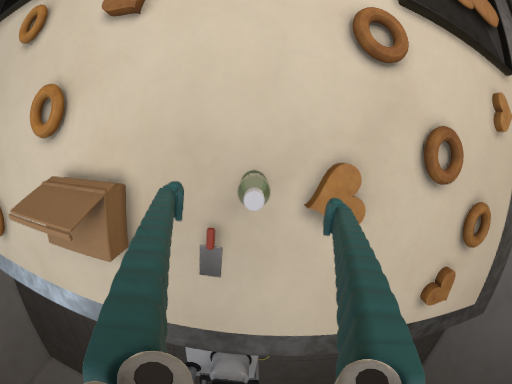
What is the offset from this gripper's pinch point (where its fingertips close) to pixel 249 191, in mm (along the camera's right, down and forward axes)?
(-7, -20, -11)

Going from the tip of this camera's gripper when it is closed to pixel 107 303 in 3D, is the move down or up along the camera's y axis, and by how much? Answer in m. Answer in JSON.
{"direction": "down", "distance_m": 0.019}

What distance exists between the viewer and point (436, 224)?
1.598 feet

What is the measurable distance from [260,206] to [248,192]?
0.024 m

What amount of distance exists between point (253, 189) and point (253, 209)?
26 millimetres

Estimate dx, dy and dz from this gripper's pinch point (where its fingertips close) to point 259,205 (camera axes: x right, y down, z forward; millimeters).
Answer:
(6, -2, -9)

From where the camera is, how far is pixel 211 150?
1.471 ft

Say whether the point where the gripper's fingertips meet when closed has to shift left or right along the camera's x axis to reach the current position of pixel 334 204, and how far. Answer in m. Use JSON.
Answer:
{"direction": "right", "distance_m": 0.102}

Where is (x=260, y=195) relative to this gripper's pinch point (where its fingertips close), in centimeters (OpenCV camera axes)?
(0.8, -1.5, -1.1)

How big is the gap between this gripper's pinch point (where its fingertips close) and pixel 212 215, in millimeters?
196

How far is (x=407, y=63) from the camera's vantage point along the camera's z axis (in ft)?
1.345

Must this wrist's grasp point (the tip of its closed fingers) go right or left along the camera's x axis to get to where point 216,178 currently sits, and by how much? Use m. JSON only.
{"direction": "left", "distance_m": 0.079}

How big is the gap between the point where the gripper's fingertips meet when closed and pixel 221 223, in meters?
0.194

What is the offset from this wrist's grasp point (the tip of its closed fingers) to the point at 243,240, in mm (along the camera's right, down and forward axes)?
(-25, 86, 182)

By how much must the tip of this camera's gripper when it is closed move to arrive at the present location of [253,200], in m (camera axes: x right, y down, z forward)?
(-0.001, -0.008, -0.010)

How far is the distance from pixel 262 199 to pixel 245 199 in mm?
22

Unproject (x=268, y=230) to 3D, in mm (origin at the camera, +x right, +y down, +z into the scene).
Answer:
(27, 83, 480)

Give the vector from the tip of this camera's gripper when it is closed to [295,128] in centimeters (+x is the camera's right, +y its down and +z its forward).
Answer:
(8.2, -14.9, 14.0)

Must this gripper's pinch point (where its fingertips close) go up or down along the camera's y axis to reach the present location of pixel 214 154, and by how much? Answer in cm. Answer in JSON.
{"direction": "up", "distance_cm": 9.6}

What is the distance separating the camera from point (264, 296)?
20.16 inches
